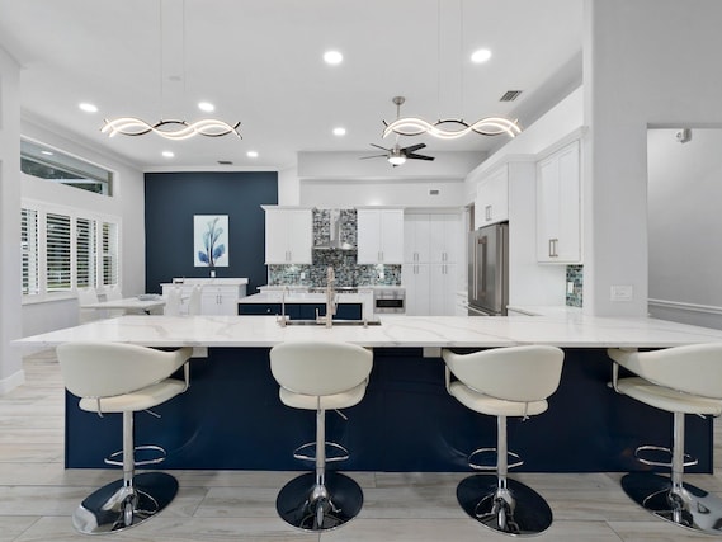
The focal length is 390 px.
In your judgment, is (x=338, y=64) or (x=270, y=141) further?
(x=270, y=141)

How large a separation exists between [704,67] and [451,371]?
2775 millimetres

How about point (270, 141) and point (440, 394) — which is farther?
point (270, 141)

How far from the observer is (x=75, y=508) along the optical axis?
195 cm

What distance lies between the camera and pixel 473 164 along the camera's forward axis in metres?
6.58

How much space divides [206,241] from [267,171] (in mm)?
1807

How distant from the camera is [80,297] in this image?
5.24 metres

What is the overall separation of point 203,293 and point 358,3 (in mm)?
5658

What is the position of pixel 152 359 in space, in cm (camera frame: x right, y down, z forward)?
(-94, 40, 175)

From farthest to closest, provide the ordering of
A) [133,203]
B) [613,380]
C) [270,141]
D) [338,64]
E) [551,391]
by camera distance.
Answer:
[133,203], [270,141], [338,64], [613,380], [551,391]

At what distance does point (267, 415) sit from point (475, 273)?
135 inches

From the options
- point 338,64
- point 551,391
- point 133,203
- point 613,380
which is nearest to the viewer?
point 551,391

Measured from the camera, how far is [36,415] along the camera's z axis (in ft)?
10.4

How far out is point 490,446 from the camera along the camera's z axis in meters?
2.30

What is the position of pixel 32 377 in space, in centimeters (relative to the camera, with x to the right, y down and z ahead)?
(-352, 114, 415)

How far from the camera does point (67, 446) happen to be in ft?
7.55

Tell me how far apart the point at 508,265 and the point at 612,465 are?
2.15 metres

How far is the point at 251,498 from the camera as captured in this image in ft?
6.73

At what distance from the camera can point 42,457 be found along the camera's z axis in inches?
97.6

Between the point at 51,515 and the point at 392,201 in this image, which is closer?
the point at 51,515

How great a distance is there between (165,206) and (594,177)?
24.2 feet

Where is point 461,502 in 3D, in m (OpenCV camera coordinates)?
(0.51, 1.18, 2.02)

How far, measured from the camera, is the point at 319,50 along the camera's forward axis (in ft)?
11.8
